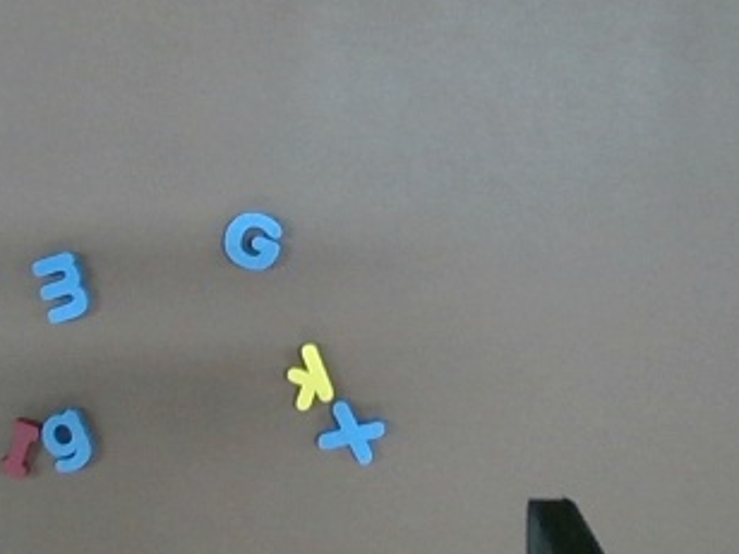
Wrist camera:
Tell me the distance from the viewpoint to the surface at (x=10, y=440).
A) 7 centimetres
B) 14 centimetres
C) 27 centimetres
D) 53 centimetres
D
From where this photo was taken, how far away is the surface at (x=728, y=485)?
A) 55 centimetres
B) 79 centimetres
A
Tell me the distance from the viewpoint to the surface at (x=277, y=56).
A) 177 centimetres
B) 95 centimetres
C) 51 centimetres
C
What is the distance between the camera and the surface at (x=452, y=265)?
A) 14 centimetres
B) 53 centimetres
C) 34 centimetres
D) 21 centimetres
B
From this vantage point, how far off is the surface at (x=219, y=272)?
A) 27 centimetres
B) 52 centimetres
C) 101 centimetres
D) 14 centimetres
B
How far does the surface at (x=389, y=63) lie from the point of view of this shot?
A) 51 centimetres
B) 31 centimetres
A
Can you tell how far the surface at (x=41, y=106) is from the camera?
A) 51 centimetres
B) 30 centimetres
A
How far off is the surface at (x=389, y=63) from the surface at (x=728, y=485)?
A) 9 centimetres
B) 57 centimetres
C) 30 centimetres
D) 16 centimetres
C
